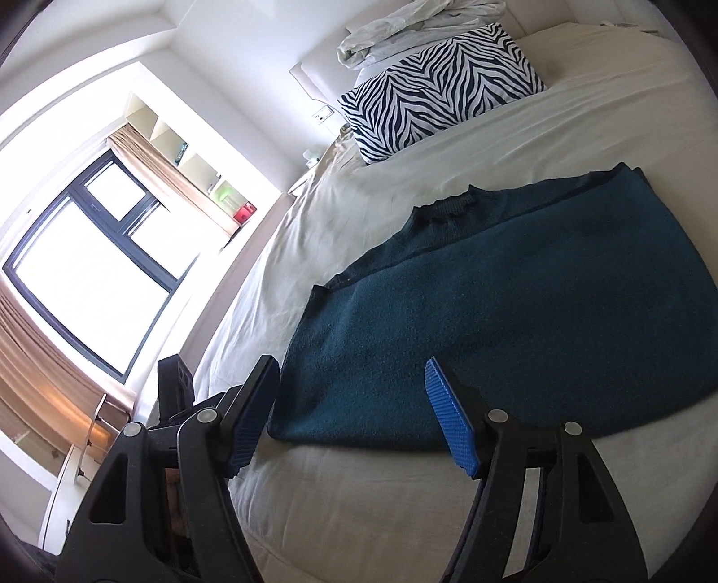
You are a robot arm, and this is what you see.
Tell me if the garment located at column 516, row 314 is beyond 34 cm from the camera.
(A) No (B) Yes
(A) No
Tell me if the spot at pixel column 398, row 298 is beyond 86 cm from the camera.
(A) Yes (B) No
(B) No
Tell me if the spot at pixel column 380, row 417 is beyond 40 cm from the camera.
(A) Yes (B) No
(B) No
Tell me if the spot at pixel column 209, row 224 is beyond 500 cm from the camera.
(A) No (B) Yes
(A) No
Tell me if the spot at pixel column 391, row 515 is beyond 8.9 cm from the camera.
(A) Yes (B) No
(A) Yes
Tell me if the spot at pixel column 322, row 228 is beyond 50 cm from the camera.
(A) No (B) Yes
(B) Yes
